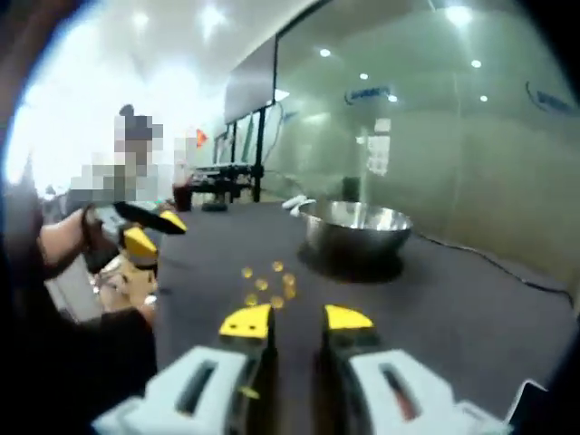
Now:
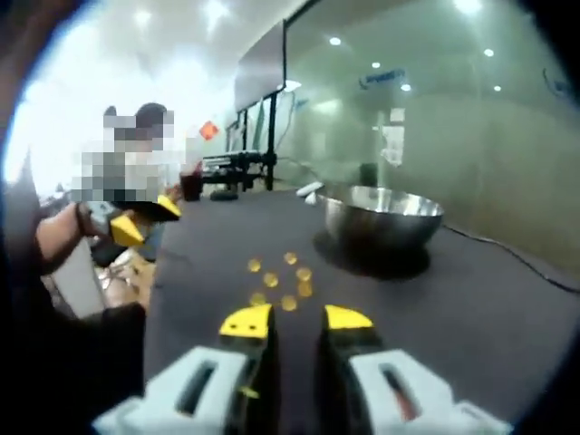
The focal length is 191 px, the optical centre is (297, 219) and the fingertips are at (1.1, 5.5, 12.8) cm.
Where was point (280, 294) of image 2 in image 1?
[269, 296]
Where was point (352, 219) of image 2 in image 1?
[330, 235]
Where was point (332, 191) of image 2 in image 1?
[313, 207]
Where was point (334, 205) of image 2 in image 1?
[315, 221]
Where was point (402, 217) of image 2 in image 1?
[375, 232]
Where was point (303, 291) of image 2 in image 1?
[288, 292]
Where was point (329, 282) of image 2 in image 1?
[312, 286]
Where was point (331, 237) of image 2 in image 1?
[312, 249]
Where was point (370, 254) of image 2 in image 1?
[348, 262]
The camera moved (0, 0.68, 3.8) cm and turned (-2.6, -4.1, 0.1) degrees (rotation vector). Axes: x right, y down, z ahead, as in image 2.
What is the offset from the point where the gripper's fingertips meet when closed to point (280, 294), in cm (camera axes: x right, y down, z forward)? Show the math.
In image 1: (269, 296)
Lens distortion: small
Without the rotation = (269, 296) rotated by (2.6, 4.1, -0.1) degrees = (283, 286)
Disparity in y = 286 - 294 = -8 px, too small to triangulate
Estimated depth ≈ 18.9 cm
Right of the camera ≈ -1.8 cm
Down from the camera ≈ 7.9 cm
Offset = (right, down, depth) - fingertips = (-1.8, 7.9, 18.9) - (1.1, 5.5, 12.8) = (-2.9, 2.4, 6.1) cm
Would closing now pinch that exact spot? no
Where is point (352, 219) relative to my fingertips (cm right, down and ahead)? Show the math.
In image 1: (330, 235)
Lens distortion: small
Without the rotation = (330, 235) rotated by (2.6, 4.1, -0.1) degrees = (344, 226)
Disparity in x = 344 - 352 = -8 px, too small to triangulate
Estimated depth ≈ 20.9 cm
Right of the camera ≈ 6.2 cm
Down from the camera ≈ 0.0 cm
Offset = (right, down, depth) - fingertips = (6.2, 0.0, 20.9) - (1.1, 5.5, 12.8) = (5.1, -5.5, 8.1) cm
Would closing now pinch that exact spot? no
